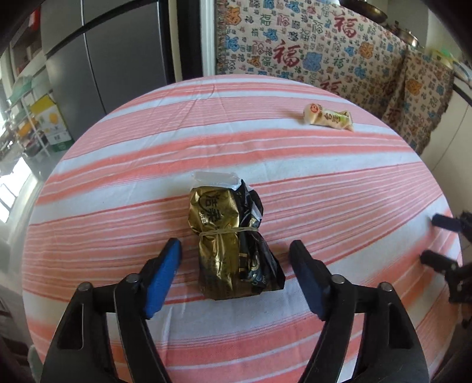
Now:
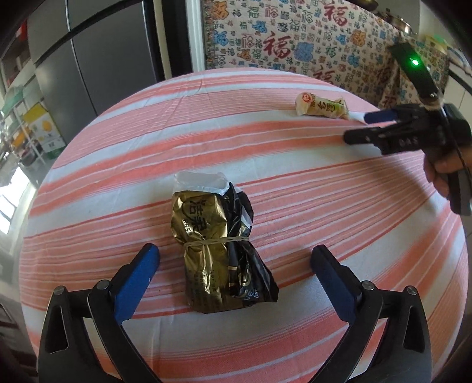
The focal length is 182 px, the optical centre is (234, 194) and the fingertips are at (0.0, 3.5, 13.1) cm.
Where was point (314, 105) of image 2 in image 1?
[321, 116]
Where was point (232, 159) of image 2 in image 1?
[244, 162]
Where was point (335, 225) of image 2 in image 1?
[336, 226]
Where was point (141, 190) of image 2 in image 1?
[157, 185]
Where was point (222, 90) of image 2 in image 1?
[234, 95]
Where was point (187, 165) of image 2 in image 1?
[201, 164]
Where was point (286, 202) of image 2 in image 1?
[293, 203]
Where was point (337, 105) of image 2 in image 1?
[342, 117]
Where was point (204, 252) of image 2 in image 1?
[218, 240]
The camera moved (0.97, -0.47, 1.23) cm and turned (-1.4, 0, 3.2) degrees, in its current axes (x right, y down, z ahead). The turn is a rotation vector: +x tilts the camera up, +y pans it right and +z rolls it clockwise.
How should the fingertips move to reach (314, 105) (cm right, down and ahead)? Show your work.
Match in image 1: (321, 116)
Lens distortion: too large to triangulate
Estimated depth: about 19.9 cm
Right of the camera: about 10.4 cm
Down from the camera: about -11.5 cm
From the fingertips = (right, down, depth) - fingertips = (10.4, -11.5, 19.9) - (0.0, 3.5, 13.1) = (10.4, -15.0, 6.8) cm
Between the fingers? no
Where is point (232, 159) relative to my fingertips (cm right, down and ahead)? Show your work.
Match in image 1: (244, 162)
Lens distortion: small
With the camera's turn undone = (244, 162) rotated by (1.4, 0, -3.2) degrees = (242, 157)
Shift in x = 242 - 232 = 10 px
Pixels from centre = 242 - 234 = 8 px
Depth = (focal length * move right - pixels from centre * move ahead) / shift = (182 * 0.97 - 8 * 1.23) / 10 = (176.54 - 9.84) / 10 = 166.7 / 10 = 16.7 cm
Right of the camera = (x - centre x) * depth / focal length = (232 - 234) * 16.7 / 182 = -0.2 cm
Down from the camera = (y - centre y) * depth / focal length = (159 - 194) * 16.7 / 182 = -3.2 cm
From the fingertips = (right, down, depth) - fingertips = (-0.2, -3.2, 16.7) - (0.0, 3.5, 13.1) = (-0.2, -6.7, 3.6) cm
Between the fingers? no
